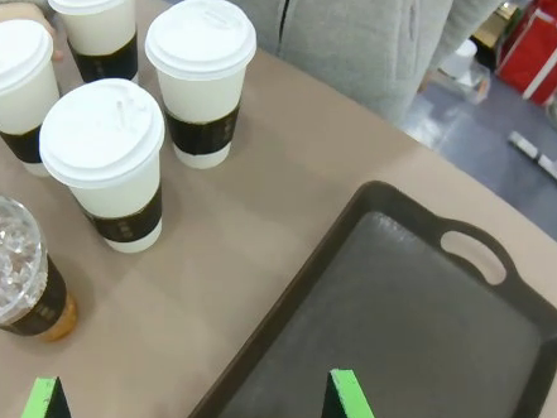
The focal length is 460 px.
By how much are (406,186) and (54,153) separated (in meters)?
0.368

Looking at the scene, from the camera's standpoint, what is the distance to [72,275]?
1.331 ft

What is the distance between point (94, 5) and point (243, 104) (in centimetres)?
24.8

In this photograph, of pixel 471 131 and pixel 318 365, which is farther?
pixel 471 131

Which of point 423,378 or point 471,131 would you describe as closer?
point 423,378

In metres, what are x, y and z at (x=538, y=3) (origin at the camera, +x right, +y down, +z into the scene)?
(1.150, -0.918, 1.650)

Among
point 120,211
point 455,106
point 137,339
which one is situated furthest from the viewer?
point 455,106

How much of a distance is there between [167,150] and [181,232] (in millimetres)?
99

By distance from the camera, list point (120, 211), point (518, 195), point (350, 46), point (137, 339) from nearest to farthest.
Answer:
point (120, 211) < point (137, 339) < point (350, 46) < point (518, 195)

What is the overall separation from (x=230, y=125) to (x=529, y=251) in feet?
1.220

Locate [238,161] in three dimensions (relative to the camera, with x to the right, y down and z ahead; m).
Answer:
(-0.043, -0.052, 0.488)

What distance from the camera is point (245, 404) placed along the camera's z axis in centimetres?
37.2

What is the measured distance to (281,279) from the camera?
43.3cm

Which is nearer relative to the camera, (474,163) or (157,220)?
(157,220)

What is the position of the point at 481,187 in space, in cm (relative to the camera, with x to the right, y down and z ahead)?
(24.7, -2.9, 51.9)

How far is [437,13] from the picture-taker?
0.478 meters

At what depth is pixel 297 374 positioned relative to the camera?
39.1cm

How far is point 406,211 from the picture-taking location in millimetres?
468

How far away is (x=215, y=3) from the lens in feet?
1.172

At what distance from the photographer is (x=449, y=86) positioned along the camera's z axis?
1.888m

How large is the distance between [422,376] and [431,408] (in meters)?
0.032

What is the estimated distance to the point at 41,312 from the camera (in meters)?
0.296

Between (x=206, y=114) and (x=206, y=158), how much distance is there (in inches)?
3.01
